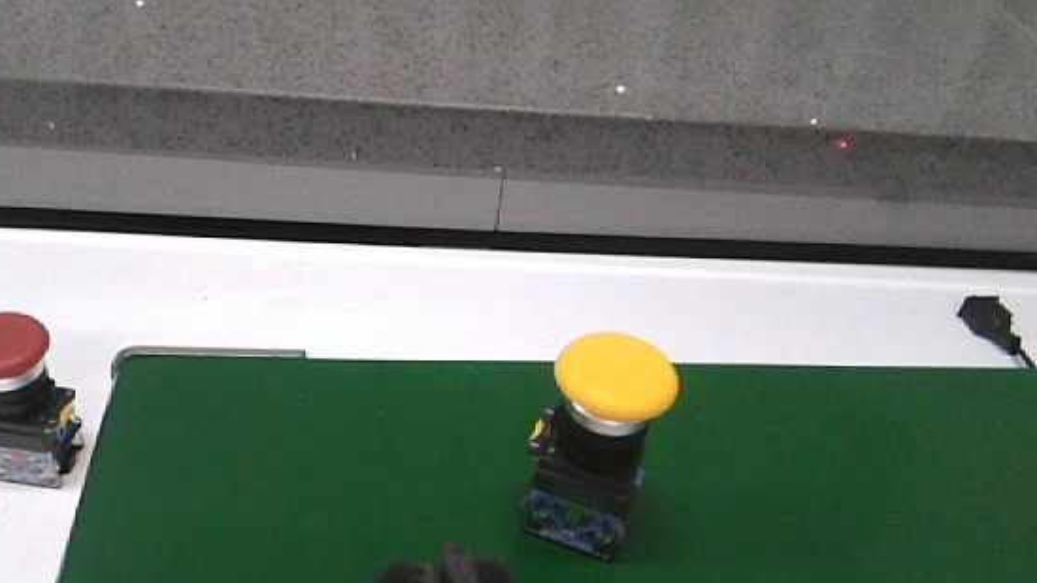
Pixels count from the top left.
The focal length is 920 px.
To widen the gap between the red-capped button at (0, 346) and the yellow button at (615, 376) by nudging only the yellow button at (615, 376), which side of the yellow button at (615, 376) do you touch, right or left, in the camera's view? Left.
If the red-capped button at (0, 346) and the yellow button at (615, 376) are sorted by x with reverse=True, which ends up last, the red-capped button at (0, 346) or the yellow button at (615, 376)? The red-capped button.
